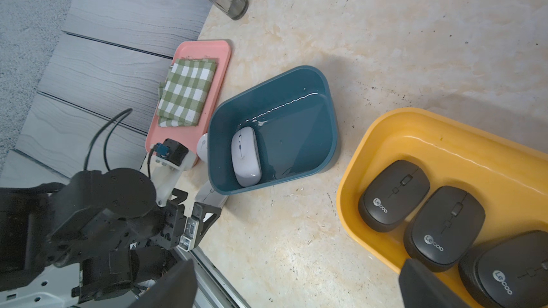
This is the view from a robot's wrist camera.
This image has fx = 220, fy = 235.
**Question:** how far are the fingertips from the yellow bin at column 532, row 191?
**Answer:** Around 29.2 cm

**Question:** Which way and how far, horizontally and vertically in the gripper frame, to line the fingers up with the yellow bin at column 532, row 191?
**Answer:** Right by 25.4 cm, down by 6.6 cm

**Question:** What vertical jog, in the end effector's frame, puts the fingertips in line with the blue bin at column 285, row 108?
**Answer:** Down by 4.8 cm

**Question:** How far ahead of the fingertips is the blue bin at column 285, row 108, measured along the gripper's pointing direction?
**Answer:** Around 32.8 cm

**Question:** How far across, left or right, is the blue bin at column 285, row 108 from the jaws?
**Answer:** Left by 3.0 cm

